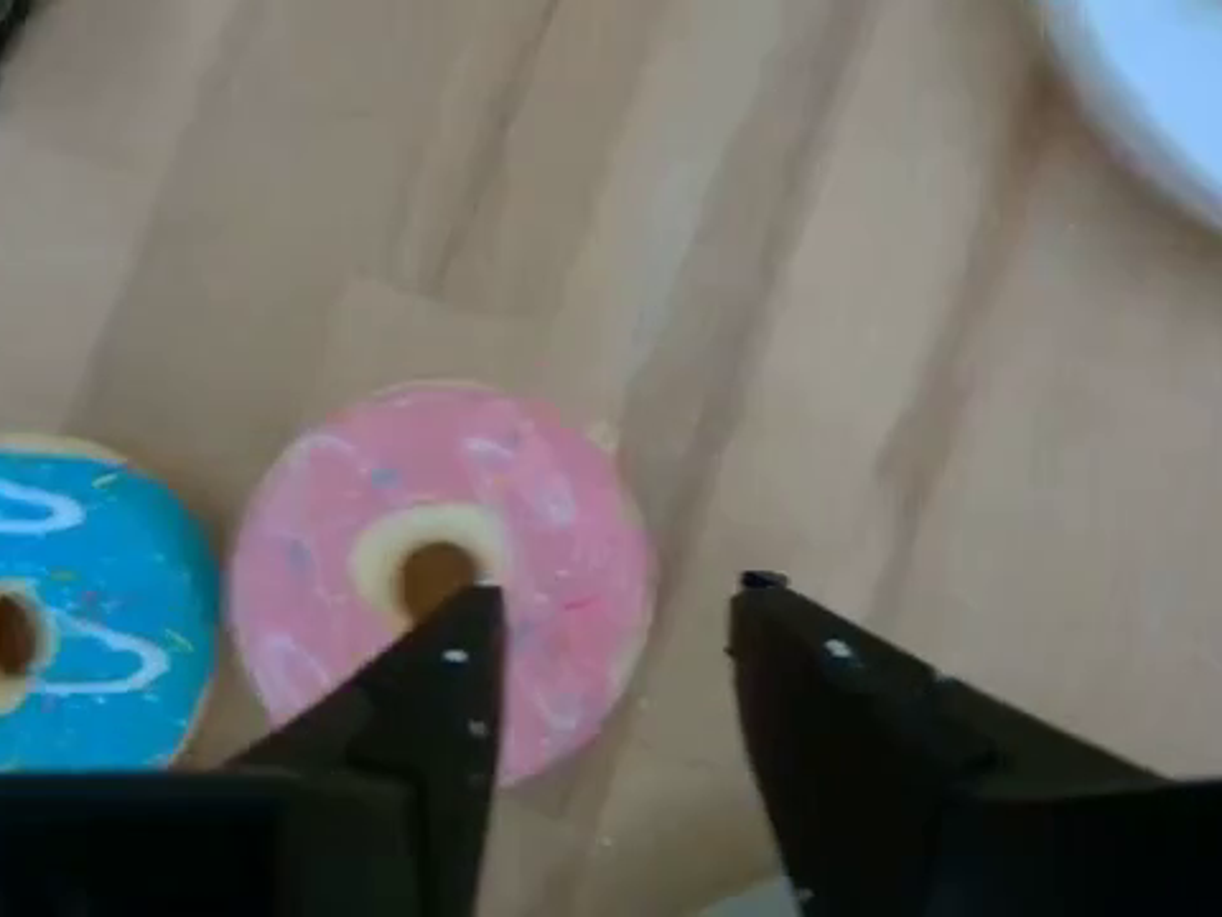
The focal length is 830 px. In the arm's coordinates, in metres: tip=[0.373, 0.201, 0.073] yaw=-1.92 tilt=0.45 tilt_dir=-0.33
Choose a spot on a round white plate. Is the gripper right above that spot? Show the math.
Round white plate: pixel (1210, 77)
Where the gripper would land: (597, 581)
Gap right in the picture ≈ 0.146 m
Gap up in the picture ≈ 0.115 m
Picture right, in the arm's axes = (cos(yaw), sin(yaw)) = (cos(-1.92), sin(-1.92)) = (-0.342, -0.940)
Picture up, in the arm's axes = (-sin(yaw), cos(yaw)) = (0.940, -0.342)
Move = gap right × picture right + gap up × picture up = 0.146 × (-0.342, -0.940) + 0.115 × (0.940, -0.342) = (0.058, -0.177) m
Goal = tip + move = (0.373, 0.201) + (0.058, -0.177) = (0.431, 0.024) m
Length of the move = √(0.058² + (-0.177)²) = 0.186 m
Lined up (within 0.02 m)? 0.186 ≥ 0.02, so no
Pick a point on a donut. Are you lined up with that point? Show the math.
Donut: pixel (441, 495)
Where the gripper would land: (597, 581)
Gap right in the picture ≈ -0.029 m
Gap up in the picture ≈ 0.016 m
Picture right, in the arm's axes = (cos(yaw), sin(yaw)) = (cos(-1.92), sin(-1.92)) = (-0.342, -0.940)
Picture up, in the arm's axes = (-sin(yaw), cos(yaw)) = (0.940, -0.342)
Move = gap right × picture right + gap up × picture up = -0.029 × (-0.342, -0.940) + 0.016 × (0.940, -0.342) = (0.025, 0.022) m
Goal = tip + move = (0.373, 0.201) + (0.025, 0.022) = (0.398, 0.223) m
Length of the move = √(0.025² + 0.022²) = 0.033 m
Lined up (within 0.02 m)? 0.033 ≥ 0.02, so no
